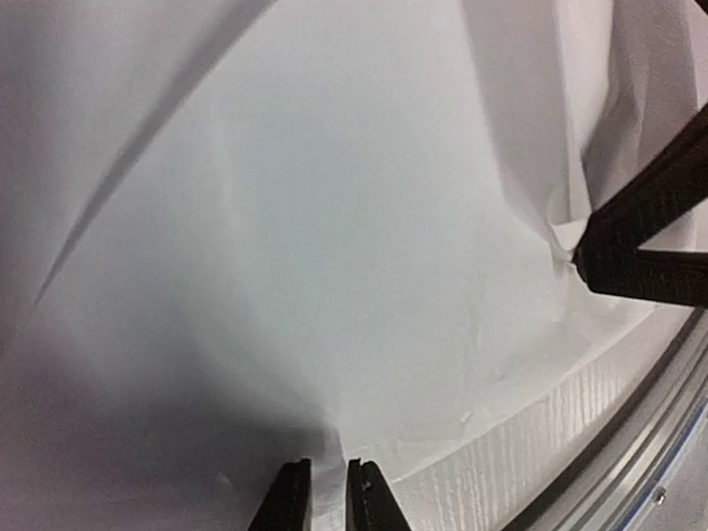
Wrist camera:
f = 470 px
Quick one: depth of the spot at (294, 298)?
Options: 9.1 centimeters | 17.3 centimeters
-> 9.1 centimeters
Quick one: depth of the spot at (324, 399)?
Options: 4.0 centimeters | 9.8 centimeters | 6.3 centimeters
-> 9.8 centimeters
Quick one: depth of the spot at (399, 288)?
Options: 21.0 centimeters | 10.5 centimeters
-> 10.5 centimeters
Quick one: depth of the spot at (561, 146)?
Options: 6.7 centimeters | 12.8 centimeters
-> 12.8 centimeters
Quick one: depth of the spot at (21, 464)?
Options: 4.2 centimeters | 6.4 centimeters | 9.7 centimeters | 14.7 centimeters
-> 6.4 centimeters
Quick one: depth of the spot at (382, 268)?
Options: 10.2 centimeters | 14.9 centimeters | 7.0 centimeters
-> 10.2 centimeters
